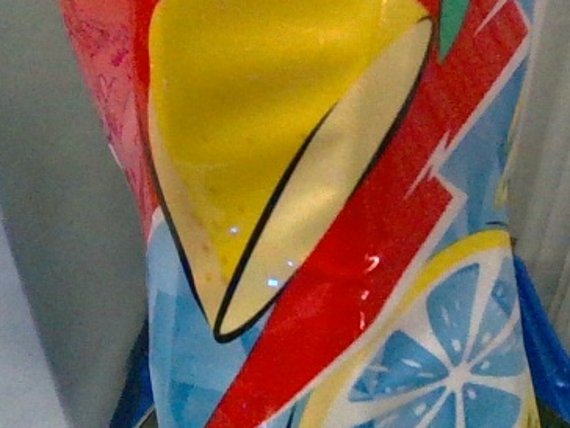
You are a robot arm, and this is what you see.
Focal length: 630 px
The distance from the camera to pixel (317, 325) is 6.3 centimetres.
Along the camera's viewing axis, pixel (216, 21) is 6.3 centimetres out.
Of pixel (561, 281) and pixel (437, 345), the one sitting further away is pixel (561, 281).
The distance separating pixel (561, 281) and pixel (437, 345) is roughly 67.7 centimetres.
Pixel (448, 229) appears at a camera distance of 6.5 centimetres.
